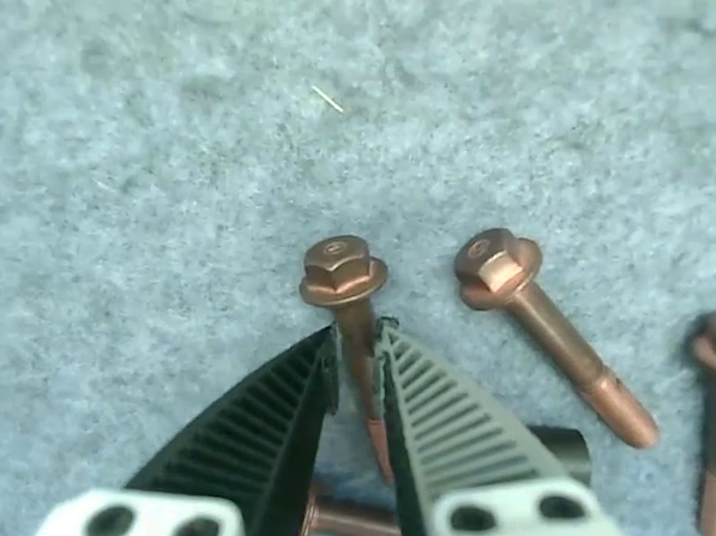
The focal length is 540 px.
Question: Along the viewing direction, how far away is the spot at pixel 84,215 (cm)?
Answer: 13.1 centimeters

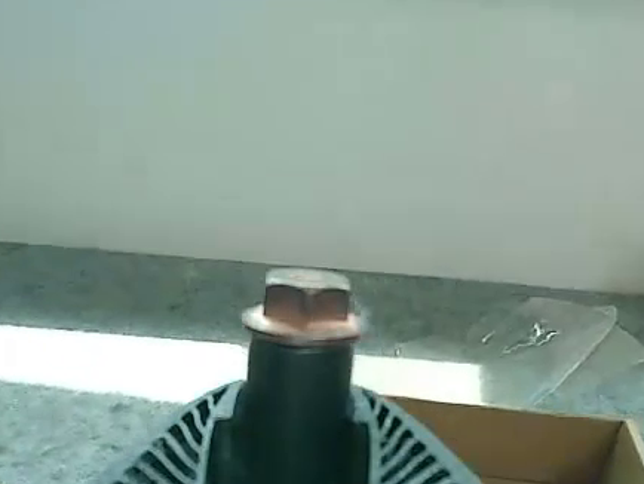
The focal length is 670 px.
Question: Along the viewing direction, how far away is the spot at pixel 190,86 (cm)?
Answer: 48.1 centimeters

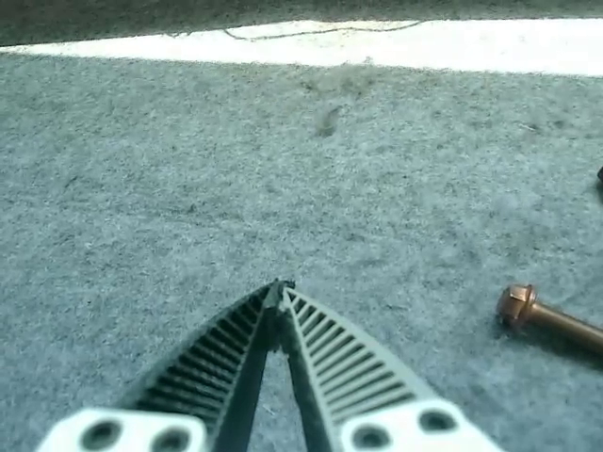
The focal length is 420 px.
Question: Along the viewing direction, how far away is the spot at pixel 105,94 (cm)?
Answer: 32.1 centimeters

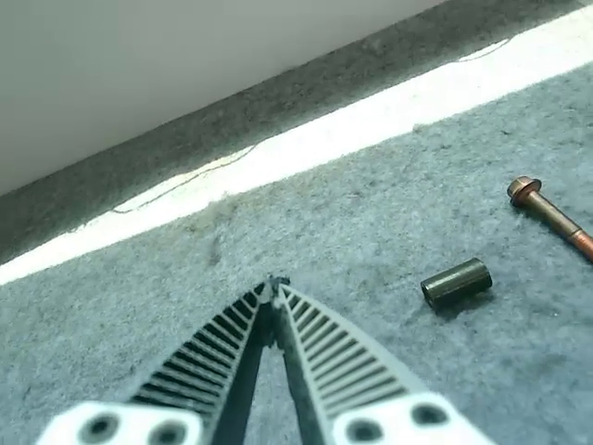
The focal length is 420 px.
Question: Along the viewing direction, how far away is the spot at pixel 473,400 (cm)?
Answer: 20.6 centimeters

